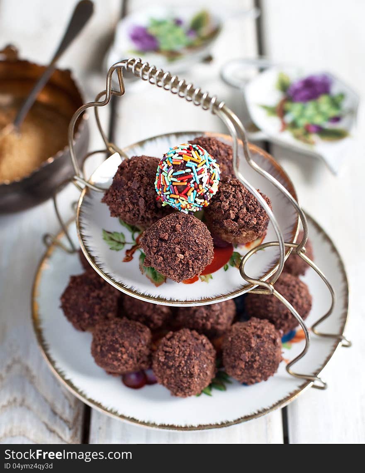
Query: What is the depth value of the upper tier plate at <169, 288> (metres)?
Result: 0.420
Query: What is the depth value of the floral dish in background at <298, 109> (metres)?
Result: 0.624
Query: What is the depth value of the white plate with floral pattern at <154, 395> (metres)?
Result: 0.480
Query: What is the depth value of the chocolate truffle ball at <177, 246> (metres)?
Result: 0.404
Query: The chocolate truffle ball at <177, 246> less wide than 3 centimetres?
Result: no
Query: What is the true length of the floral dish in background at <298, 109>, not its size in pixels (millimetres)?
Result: 125
